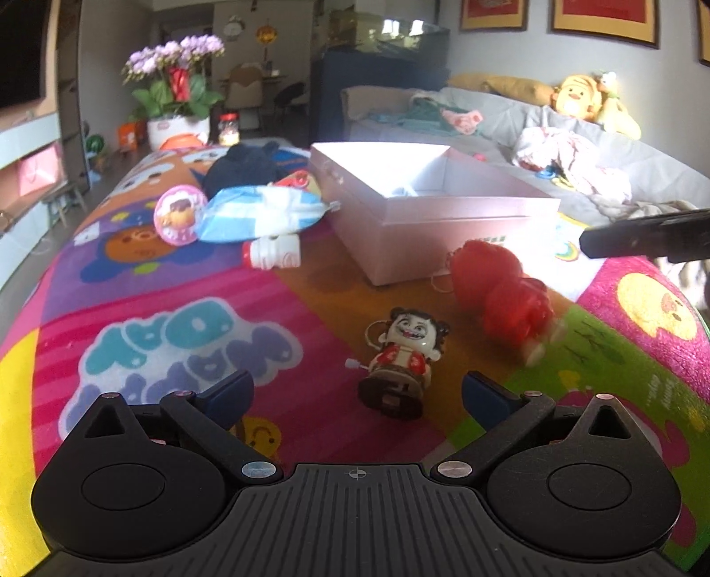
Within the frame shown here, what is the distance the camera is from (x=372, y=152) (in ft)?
1.216

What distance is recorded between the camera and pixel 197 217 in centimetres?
27.7

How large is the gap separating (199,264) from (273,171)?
0.124 m

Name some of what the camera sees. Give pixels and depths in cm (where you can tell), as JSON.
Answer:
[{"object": "small white bottle", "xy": [273, 258], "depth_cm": 24.2}, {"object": "soft play mat", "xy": [147, 284], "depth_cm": 21.9}, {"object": "crinkly blue-and-white plastic pouch", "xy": [262, 213], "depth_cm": 23.9}, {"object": "glossy hard-plastic wind-up figurine", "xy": [402, 360], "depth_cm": 15.0}, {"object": "fuzzy red plush toy", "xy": [502, 289]}, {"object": "round pink disc toy", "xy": [180, 215], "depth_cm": 26.5}]

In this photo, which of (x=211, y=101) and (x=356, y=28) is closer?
(x=211, y=101)

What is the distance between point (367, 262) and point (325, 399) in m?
0.115

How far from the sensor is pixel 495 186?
1.127 ft

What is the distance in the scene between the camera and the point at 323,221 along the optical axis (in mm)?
332

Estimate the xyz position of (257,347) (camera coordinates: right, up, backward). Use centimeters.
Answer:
(-5.7, -3.2, -18.6)

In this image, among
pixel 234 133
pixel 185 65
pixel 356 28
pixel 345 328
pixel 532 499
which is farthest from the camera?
pixel 356 28

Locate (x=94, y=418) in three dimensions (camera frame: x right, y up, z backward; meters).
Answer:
(-0.073, -0.035, -0.067)

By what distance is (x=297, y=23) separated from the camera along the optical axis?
11.922ft

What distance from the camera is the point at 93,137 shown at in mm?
1939

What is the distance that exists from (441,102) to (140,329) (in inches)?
83.58

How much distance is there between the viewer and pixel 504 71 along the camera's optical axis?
1.566 m

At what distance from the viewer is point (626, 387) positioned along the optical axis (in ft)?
0.545

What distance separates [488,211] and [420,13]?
2.863 metres

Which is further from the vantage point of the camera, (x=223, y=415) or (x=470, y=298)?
(x=470, y=298)
